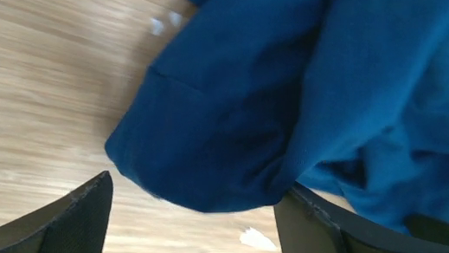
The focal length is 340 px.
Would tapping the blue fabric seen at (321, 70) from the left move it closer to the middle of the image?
no
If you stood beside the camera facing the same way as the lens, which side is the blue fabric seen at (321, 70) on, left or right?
right
